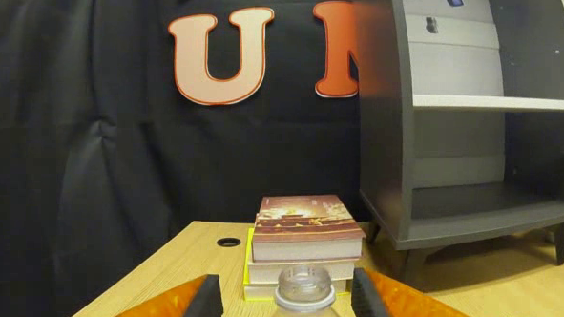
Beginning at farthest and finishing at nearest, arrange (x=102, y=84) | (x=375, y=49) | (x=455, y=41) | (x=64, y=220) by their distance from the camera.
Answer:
1. (x=102, y=84)
2. (x=64, y=220)
3. (x=455, y=41)
4. (x=375, y=49)

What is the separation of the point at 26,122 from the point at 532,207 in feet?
3.658

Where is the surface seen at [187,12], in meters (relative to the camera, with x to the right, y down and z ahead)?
(-0.286, -0.489, 0.783)

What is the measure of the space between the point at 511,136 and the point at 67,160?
3.732ft

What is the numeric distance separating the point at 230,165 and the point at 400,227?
1.849 feet

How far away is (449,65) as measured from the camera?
59.0cm

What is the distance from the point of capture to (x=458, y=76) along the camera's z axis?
1.938ft

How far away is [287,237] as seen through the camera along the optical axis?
461 mm

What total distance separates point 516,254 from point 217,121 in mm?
836

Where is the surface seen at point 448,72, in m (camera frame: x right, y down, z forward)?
(0.379, -0.216, 0.593)

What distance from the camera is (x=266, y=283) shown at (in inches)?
18.25

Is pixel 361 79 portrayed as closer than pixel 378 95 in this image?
No

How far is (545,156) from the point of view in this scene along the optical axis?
0.448 m

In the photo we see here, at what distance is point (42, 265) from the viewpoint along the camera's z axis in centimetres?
57.5

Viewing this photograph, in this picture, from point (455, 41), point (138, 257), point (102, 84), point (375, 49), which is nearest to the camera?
point (375, 49)

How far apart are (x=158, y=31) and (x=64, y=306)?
98.6cm

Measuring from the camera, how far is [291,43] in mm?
757

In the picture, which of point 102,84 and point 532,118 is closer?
point 532,118

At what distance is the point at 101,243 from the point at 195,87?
0.605m

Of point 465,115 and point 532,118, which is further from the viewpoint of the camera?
point 465,115

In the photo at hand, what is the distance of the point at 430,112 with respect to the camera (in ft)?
1.967

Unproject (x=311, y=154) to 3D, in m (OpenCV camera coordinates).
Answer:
(0.078, -0.012, 0.800)

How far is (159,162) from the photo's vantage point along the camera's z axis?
35.32 inches
